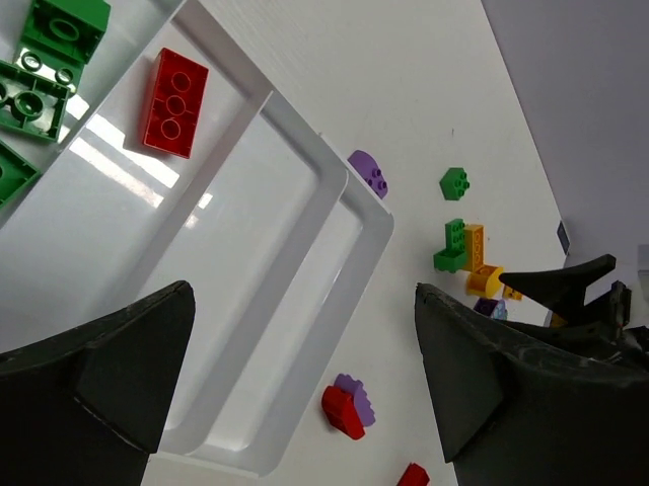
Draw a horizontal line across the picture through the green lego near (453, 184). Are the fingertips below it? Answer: Yes.
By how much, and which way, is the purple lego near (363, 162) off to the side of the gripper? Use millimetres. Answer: It comes to 51 mm to the right.
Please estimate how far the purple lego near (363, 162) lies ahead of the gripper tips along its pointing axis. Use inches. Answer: The purple lego near (363, 162) is 9.4 in ahead.
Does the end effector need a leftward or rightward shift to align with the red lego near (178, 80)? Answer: Left, no doubt.
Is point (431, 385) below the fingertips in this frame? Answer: Yes.
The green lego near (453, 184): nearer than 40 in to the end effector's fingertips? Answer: yes
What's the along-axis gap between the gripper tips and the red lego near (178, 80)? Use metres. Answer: Roughly 0.171 m.
